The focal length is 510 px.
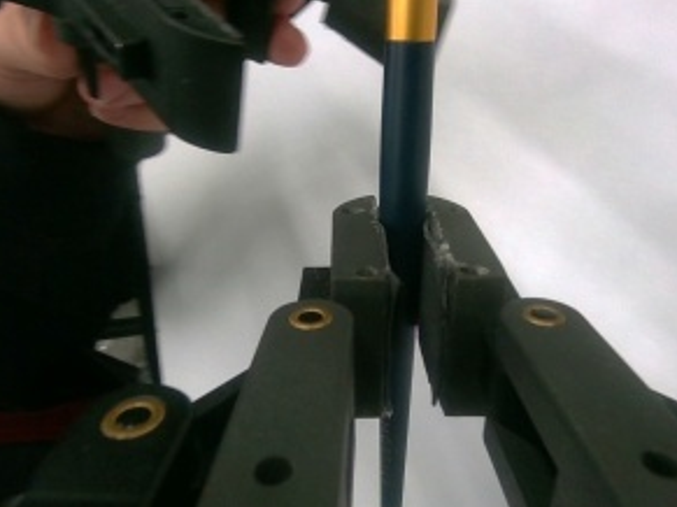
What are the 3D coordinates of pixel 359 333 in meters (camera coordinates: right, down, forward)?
(0.003, 0.013, 0.081)

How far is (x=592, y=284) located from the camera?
16.1cm

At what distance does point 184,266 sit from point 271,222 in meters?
0.073

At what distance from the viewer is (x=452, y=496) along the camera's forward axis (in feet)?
0.504

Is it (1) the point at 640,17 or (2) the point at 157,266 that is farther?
(2) the point at 157,266

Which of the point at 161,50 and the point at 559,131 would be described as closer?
the point at 161,50

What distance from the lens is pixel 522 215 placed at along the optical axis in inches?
7.54

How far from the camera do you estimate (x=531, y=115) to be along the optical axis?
0.707 feet

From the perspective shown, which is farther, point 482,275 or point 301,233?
point 301,233

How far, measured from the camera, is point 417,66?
0.088m

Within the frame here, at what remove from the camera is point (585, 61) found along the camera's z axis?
0.697ft

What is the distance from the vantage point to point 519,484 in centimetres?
6.8

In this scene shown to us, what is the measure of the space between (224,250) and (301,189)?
6.1 cm

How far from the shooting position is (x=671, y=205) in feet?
0.521

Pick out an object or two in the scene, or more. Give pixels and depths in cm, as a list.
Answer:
- pen [403,152]: 9.3 cm

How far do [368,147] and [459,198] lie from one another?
0.076 meters

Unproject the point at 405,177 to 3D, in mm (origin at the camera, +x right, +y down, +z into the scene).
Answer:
(13, -14, 95)

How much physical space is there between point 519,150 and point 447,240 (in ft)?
0.458
